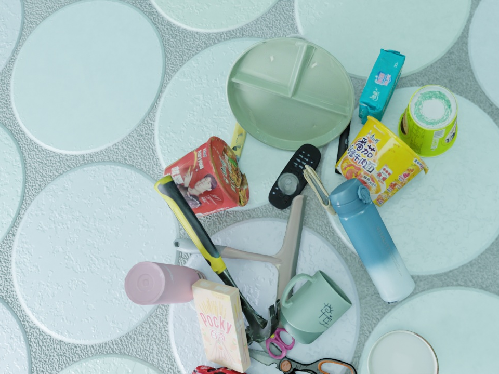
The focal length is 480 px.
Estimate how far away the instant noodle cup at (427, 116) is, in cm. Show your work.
Edge pixels: (427, 84), (427, 157)
Physical size across the line of sight ≈ 12.7 cm
Size in pixels = 157 - 84 = 73 px
Depth = focal length × physical size / size in pixels = 480 × 12.7 / 73 = 83.5 cm
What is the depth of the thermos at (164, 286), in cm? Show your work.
Edge pixels: (125, 278), (204, 278)
Physical size across the line of sight ≈ 13.3 cm
Size in pixels = 204 - 125 = 79 px
Depth = focal length × physical size / size in pixels = 480 × 13.3 / 79 = 80.8 cm
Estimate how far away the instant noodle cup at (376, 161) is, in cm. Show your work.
Edge pixels: (367, 117), (428, 170)
Physical size across the line of sight ≈ 14.2 cm
Size in pixels = √((428 - 367)² + (170 - 117)²) = 81 px
Depth = focal length × physical size / size in pixels = 480 × 14.2 / 81 = 84.1 cm
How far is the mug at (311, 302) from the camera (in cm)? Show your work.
Edge pixels: (284, 328), (333, 281)
Physical size across the line of sight ≈ 11.6 cm
Size in pixels = √((333 - 284)² + (328 - 281)²) = 68 px
Depth = focal length × physical size / size in pixels = 480 × 11.6 / 68 = 81.9 cm
